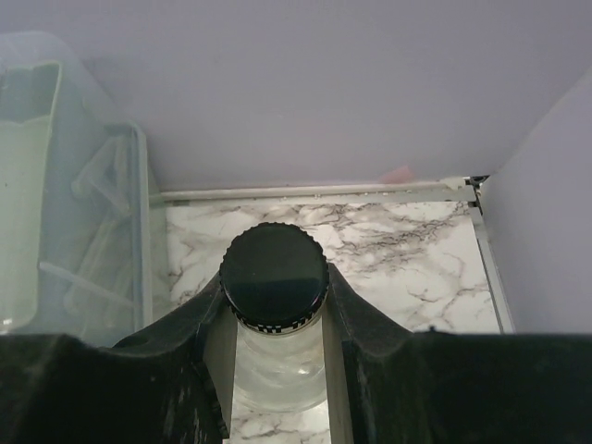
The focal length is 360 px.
The image puts point <44, 166> at a depth of 18 cm.
From the lens, point <371, 273> is about 37 cm away.
The estimated distance from point <385, 128> to point <104, 185> is 24 cm.
Given point <104, 185> and point <475, 229>, the farther one from the lens is point <475, 229>.
Point <257, 39> sits 25 cm from the camera.
In the comparison between point <0, 154> and point <385, 128>, the closer to the camera is point <0, 154>.
